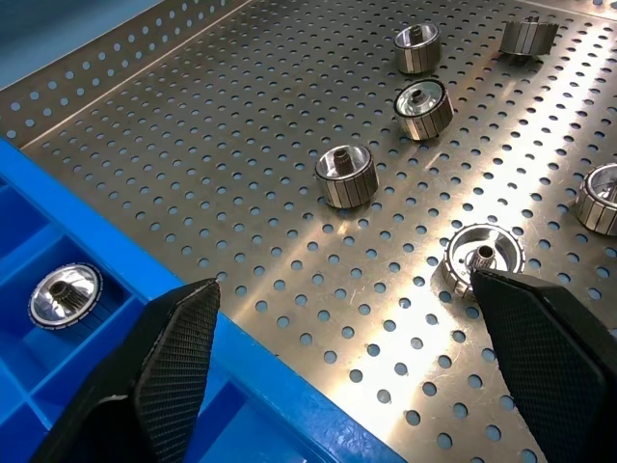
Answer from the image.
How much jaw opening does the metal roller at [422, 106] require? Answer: about 3.4 centimeters
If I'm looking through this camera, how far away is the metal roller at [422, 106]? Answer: about 25.9 centimeters
